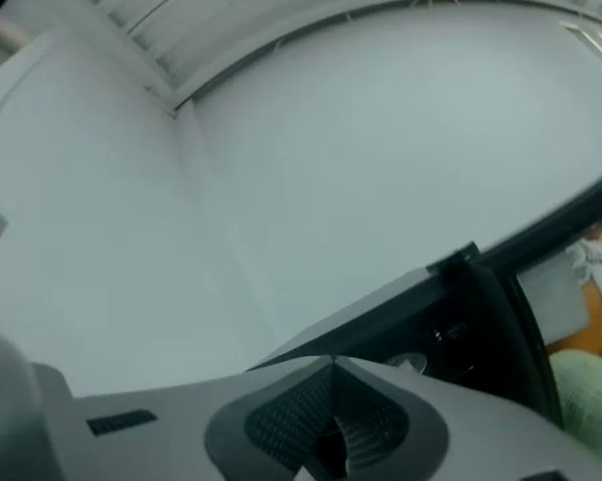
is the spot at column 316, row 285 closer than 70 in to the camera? yes
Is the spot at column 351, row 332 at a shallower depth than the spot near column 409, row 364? yes
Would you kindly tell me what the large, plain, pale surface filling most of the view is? A wall
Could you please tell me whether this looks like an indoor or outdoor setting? Indoors
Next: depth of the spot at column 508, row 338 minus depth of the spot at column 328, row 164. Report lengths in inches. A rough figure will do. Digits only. -28
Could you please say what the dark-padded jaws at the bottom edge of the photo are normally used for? Gripping and picking up objects
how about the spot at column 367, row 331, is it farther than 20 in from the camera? no
